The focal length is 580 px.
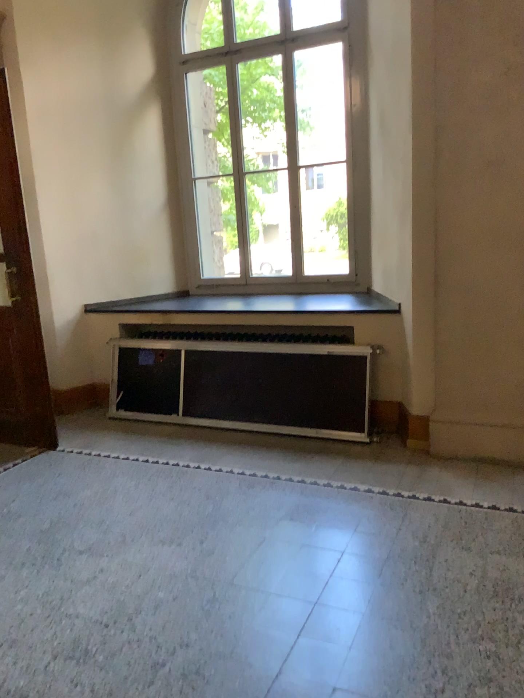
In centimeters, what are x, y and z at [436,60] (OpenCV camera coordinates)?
(99, -159, 326)

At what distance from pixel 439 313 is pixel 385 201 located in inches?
36.1

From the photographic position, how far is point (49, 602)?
8.00 ft

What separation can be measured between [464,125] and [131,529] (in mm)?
2879

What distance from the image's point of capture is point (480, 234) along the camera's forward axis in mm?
3336

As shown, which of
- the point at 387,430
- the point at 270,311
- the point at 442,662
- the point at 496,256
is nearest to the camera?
the point at 442,662

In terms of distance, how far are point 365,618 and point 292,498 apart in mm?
1089

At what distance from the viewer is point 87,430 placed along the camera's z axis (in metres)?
4.63

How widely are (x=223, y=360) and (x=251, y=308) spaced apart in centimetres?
47

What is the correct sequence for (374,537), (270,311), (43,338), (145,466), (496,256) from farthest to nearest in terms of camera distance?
1. (43,338)
2. (270,311)
3. (145,466)
4. (496,256)
5. (374,537)

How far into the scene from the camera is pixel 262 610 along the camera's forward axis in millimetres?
2316

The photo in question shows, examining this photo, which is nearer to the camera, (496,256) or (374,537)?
(374,537)

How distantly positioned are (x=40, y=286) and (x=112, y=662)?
121 inches

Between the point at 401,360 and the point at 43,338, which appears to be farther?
the point at 43,338

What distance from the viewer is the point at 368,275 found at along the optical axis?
437cm

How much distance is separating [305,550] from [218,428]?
1.88m

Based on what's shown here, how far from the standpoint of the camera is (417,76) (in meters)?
3.34

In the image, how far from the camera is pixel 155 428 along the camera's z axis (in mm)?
4637

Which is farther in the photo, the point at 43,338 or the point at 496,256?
the point at 43,338

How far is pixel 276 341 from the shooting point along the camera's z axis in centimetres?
454

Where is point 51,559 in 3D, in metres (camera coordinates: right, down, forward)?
(-1.01, 1.05, 2.78)

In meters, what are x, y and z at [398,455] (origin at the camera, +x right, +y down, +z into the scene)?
(0.91, 0.75, 3.80)

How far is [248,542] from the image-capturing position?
283cm
